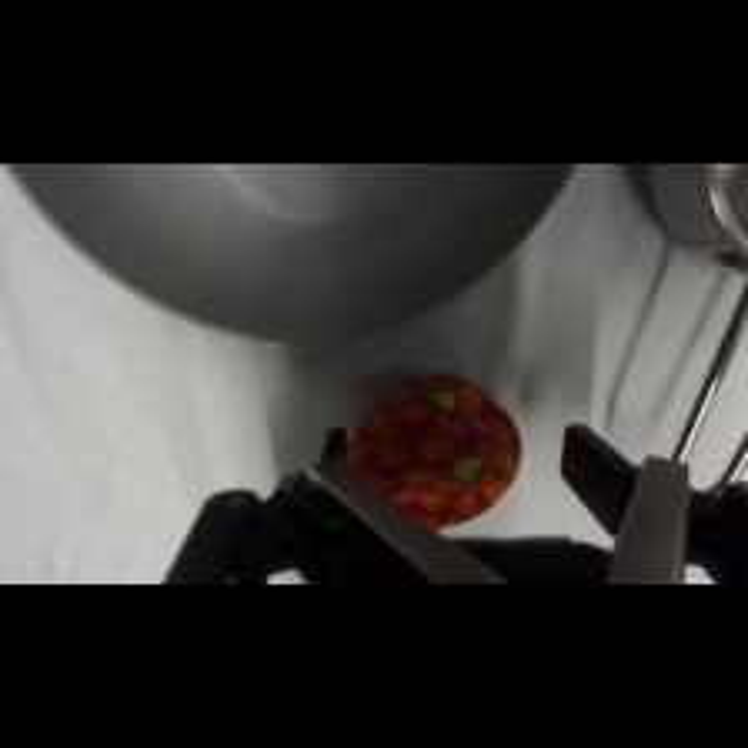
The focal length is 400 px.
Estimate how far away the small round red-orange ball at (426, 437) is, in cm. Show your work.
Physical span ≈ 6.2 cm
Edge pixels: (382, 402), (500, 496)
Span in pixels = sqrt((500 - 382)^2 + (496 - 402)^2) = 151 px
Distance from the camera = focal length * physical span / span in pixels = 400 * 6.2 / 151 = 16.4 cm
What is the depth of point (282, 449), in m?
0.201
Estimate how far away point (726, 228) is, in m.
0.131
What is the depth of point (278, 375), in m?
0.191
